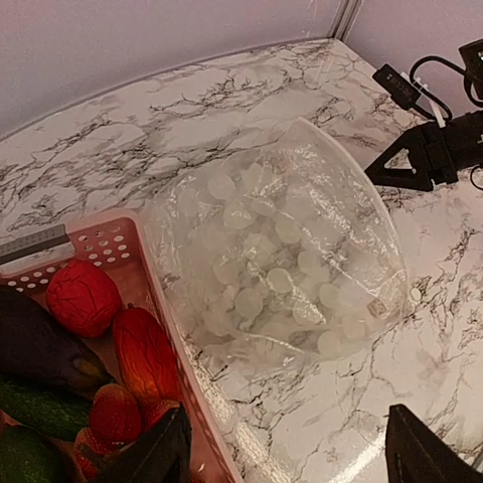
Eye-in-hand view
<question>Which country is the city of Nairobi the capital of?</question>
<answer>Nairobi is the capital of Kenya.</answer>
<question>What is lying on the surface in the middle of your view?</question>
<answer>It is a clear plastic bag with pale round spots on it.</answer>
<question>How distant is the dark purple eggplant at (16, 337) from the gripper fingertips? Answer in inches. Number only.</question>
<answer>9.7</answer>
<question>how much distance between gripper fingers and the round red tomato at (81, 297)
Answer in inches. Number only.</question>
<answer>8.8</answer>
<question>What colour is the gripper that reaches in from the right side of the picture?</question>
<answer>Black</answer>
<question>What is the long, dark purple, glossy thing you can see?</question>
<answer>An eggplant</answer>
